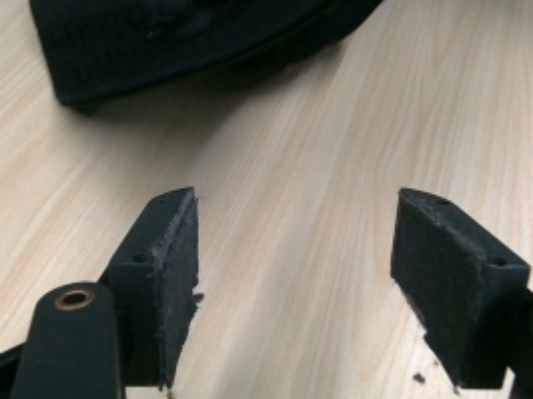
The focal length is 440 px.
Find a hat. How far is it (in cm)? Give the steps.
Location: (147, 19)
Edges: (39, 29), (353, 29)
Apparent span = 353 - 39 = 314 px
Real span ≈ 19.0 cm
Depth = focal length · real span / apparent span = 440 · 19.0 / 314 = 26.6 cm
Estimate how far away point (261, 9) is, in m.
0.233
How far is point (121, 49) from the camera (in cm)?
24.3
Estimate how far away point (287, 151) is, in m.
0.233
